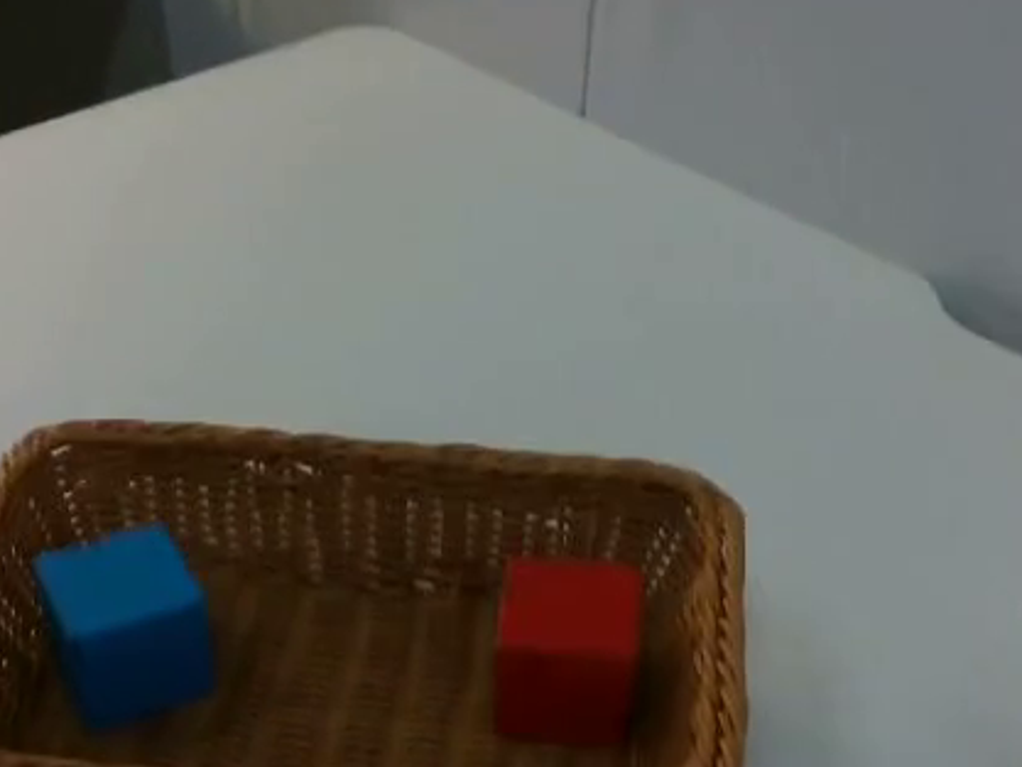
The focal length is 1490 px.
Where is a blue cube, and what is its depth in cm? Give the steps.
Pixel: (123, 599)
Endpoints: (107, 538), (154, 713)
Span in the image = √((154 - 107)² + (713 - 538)²) = 181 px
Actual span ≈ 6.8 cm
Depth = focal length · actual span / span in the image = 1490 · 6.8 / 181 = 56.0 cm
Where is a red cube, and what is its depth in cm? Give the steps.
Pixel: (569, 616)
Endpoints: (559, 743), (574, 563)
Span in the image = √((574 - 559)² + (743 - 563)²) = 181 px
Actual span ≈ 6.7 cm
Depth = focal length · actual span / span in the image = 1490 · 6.7 / 181 = 55.2 cm
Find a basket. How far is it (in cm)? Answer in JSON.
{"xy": [341, 753], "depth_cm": 55.3}
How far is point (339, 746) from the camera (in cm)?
55.5
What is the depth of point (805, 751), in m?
0.57
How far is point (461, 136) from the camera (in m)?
0.95
